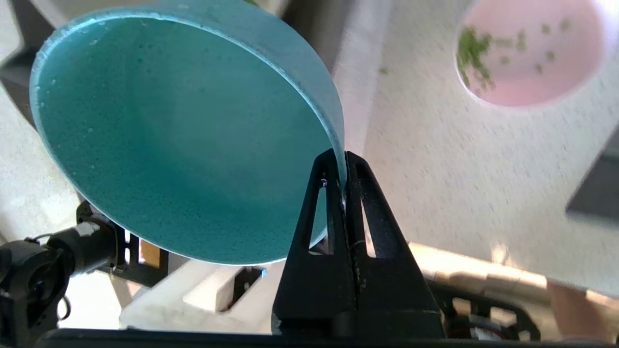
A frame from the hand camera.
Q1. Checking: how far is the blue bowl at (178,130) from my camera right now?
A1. Estimated at 6 inches.

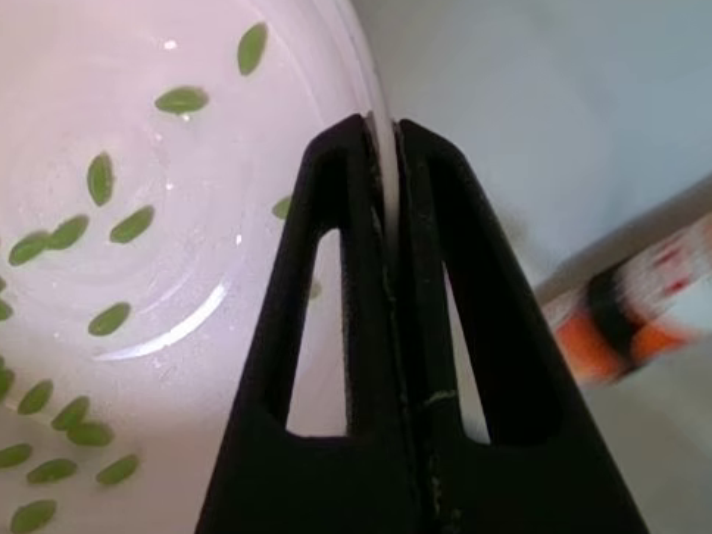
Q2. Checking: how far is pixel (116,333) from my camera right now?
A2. Estimated at 7 inches.

